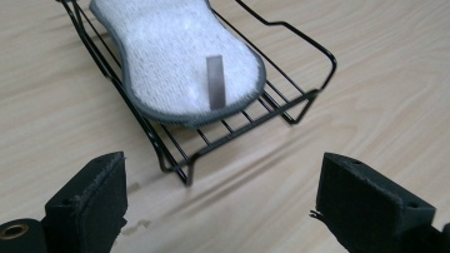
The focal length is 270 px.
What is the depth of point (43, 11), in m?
0.278
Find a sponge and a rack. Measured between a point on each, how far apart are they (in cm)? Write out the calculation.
Sponge: pixel (168, 33), depth ≈ 19.3 cm
Rack: pixel (171, 145), depth ≈ 20.6 cm
Offset across the image ≈ 8.0 cm
Depth offset = 20.6 - 19.3 = 1.3 cm
Straight-line distance = sqrt(offset across the image^2 + depth offset^2) = sqrt(8.0^2 + 1.3^2) = 8.1 cm
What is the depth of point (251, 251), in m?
0.172
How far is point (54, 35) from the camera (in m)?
0.260
